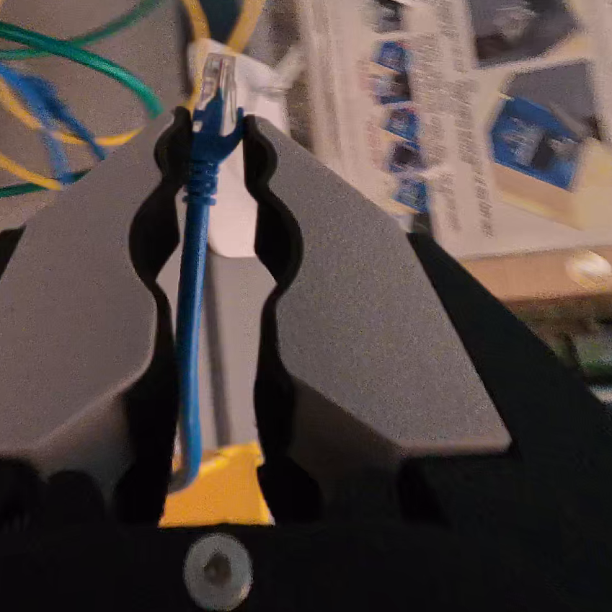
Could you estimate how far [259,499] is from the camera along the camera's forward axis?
1.327 ft

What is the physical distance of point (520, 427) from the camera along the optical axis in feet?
0.249

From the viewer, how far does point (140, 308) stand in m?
0.082

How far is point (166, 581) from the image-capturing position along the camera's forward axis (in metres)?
0.056

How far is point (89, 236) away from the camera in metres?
0.092

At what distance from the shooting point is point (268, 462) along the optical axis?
471 mm

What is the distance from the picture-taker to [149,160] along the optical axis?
10.9 cm
